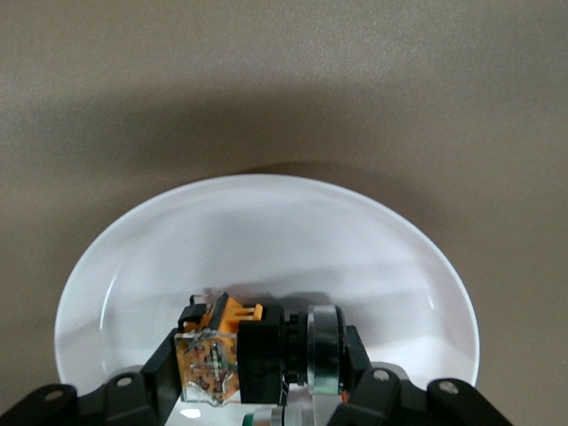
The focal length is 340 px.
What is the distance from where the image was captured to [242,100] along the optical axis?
0.431 ft

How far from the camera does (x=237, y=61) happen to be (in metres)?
0.127

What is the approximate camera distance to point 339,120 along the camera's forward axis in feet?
0.438

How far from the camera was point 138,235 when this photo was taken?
0.140 m

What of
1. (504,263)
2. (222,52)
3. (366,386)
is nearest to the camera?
(366,386)

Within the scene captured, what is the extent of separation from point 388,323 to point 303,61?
0.119 m

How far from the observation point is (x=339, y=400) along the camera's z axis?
155 mm

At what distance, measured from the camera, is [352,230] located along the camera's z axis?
142 mm

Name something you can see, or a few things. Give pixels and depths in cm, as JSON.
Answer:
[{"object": "orange switch", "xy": [257, 351], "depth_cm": 12.8}, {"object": "white plate", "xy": [266, 231], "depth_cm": 14.3}]

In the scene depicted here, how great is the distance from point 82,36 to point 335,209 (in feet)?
0.374

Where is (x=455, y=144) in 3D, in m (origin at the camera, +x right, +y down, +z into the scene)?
(0.068, -0.028, 0.136)

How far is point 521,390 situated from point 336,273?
0.404 feet

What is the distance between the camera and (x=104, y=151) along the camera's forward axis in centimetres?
13.7

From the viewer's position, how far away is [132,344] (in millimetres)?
159

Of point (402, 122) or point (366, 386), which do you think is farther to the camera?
point (402, 122)

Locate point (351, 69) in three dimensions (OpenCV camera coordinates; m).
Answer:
(0.024, -0.054, 0.127)

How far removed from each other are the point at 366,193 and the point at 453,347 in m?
0.085

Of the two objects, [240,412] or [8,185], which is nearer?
[8,185]
